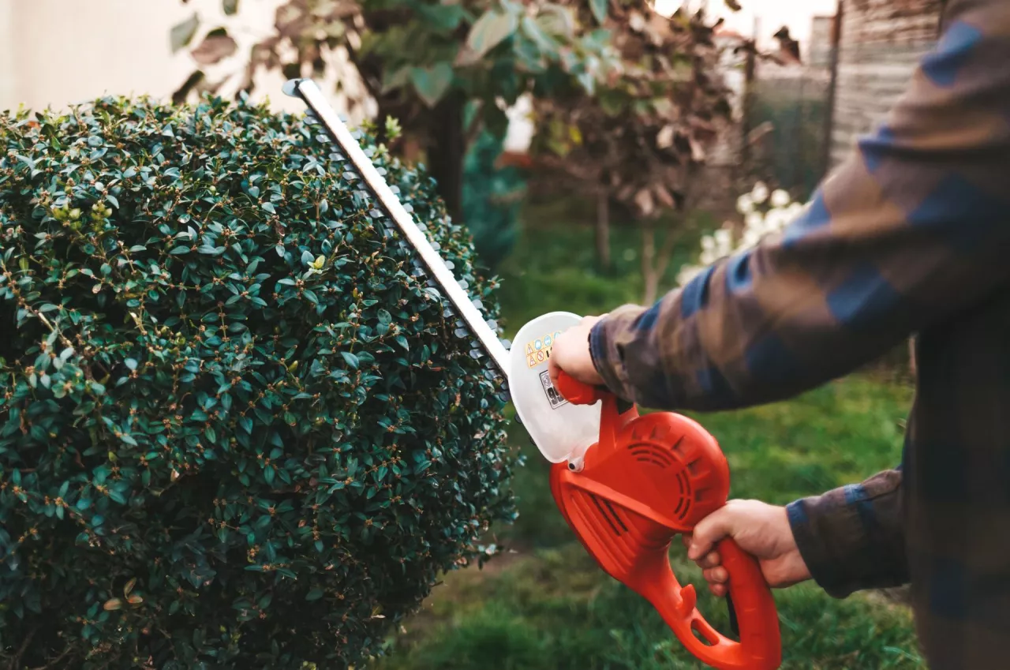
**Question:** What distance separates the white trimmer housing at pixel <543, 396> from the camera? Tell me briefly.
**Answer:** Approximately 1.58 metres.

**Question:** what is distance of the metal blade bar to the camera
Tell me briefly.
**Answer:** The depth is 1.68 metres.

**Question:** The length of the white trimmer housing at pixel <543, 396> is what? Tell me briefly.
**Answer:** 0.18 metres end to end.

